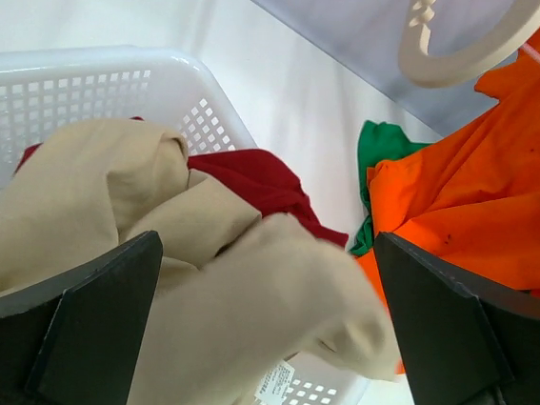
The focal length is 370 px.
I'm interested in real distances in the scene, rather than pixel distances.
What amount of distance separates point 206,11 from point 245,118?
0.19 meters

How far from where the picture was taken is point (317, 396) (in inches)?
11.97

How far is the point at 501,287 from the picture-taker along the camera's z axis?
0.299 feet

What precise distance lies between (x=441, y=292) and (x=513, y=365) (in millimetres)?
29

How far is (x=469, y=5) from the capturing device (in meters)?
0.62

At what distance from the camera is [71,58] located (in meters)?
0.27

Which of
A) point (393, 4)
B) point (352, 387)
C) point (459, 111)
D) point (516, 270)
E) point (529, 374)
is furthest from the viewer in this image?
point (459, 111)

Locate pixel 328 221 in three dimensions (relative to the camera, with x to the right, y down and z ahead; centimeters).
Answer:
(8.2, 2.7, 52.2)

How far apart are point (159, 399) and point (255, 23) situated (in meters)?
0.59

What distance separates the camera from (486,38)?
163mm

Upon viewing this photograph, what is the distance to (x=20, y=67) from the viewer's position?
24.9 cm

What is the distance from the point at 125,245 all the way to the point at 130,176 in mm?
89

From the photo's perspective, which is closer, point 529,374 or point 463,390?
point 529,374

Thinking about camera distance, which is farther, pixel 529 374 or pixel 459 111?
pixel 459 111

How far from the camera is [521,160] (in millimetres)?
502

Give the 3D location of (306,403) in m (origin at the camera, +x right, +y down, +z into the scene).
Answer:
(0.029, 0.163, 0.302)

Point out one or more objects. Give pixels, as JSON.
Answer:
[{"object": "beige t-shirt", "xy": [234, 288]}]

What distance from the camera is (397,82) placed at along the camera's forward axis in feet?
2.54
